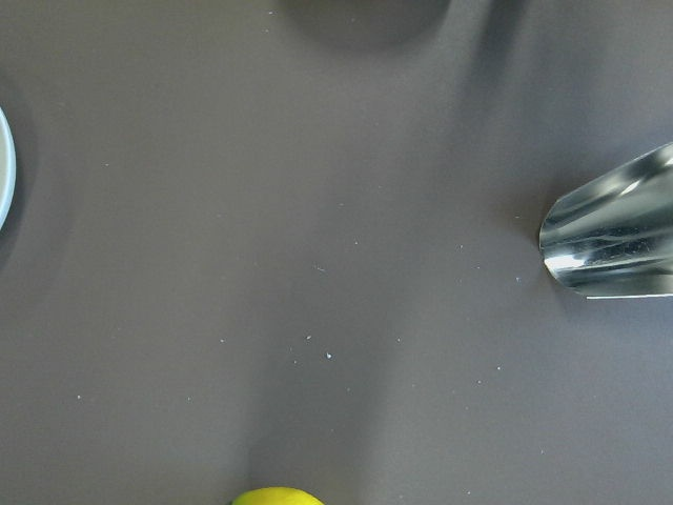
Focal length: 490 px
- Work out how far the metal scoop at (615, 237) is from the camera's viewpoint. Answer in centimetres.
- About 32.2 cm.
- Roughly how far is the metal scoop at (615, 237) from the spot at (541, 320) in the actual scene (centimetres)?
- About 7.3 cm.
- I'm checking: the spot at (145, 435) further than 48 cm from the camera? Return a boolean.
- False
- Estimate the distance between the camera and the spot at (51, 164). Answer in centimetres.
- About 38.7 cm.
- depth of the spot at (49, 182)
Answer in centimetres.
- About 38.6 cm.
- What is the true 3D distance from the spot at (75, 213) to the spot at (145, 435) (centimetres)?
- About 17.9 cm.
